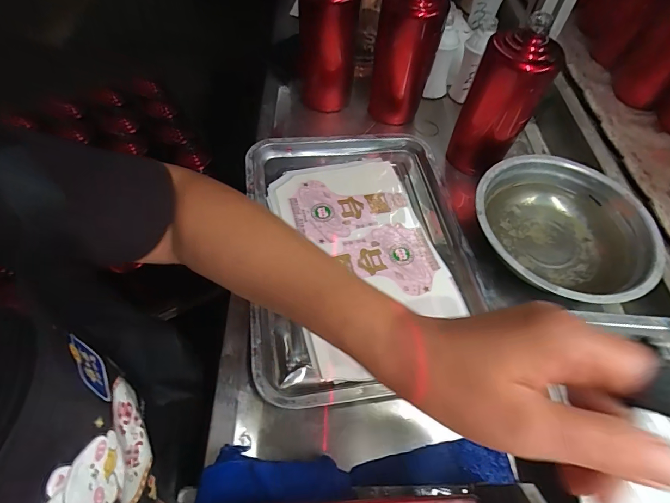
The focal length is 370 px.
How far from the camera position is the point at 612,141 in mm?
537

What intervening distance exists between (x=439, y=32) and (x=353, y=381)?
446 millimetres

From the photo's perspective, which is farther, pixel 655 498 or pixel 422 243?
pixel 422 243

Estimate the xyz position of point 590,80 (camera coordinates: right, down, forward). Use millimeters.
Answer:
(436, -293, 627)

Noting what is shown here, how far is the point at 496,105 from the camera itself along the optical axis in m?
0.460

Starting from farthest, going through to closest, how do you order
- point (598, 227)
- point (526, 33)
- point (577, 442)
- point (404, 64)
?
point (404, 64) > point (598, 227) > point (526, 33) > point (577, 442)

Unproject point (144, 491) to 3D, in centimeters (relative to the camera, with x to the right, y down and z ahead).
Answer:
(-13.8, 17.3, 27.3)

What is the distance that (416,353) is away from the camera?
0.186 metres

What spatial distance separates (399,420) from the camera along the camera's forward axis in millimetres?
354

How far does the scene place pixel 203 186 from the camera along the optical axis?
289 millimetres

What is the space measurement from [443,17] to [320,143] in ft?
0.738

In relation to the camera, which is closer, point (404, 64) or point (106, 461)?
point (106, 461)

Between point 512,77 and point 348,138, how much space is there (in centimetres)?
21.5

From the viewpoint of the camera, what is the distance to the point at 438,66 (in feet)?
1.914

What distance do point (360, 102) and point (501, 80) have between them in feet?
0.711

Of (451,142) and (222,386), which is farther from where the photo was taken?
(451,142)

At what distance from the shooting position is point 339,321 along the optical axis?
21.0 centimetres

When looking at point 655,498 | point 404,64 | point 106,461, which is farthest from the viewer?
point 404,64

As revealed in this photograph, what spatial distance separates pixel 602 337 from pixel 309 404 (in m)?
0.246

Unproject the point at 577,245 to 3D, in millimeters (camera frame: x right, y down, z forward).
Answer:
(304, -8, 466)

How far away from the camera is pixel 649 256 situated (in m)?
0.399

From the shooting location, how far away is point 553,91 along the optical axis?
23.39 inches

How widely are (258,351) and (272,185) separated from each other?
21.9cm
